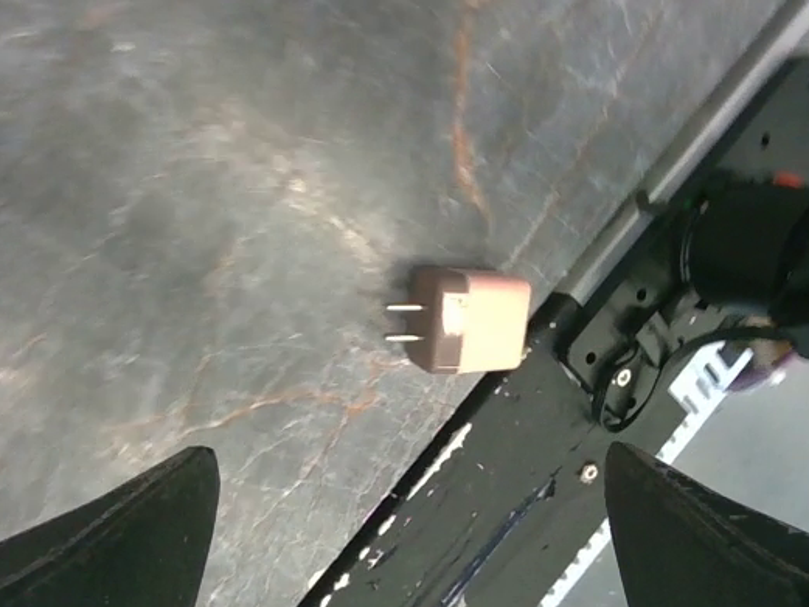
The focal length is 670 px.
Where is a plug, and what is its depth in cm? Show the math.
Location: (463, 309)
Edge pixels: (405, 318), (526, 326)
Size in the image = sqrt((526 - 405)**2 + (326 - 318)**2) = 121 px
Real size ~ 5.1 cm
Distance = focal length * real size / size in the image = 670 * 5.1 / 121 = 28.2 cm
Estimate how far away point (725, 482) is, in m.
0.411
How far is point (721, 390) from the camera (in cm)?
38.4
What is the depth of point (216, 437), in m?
0.269
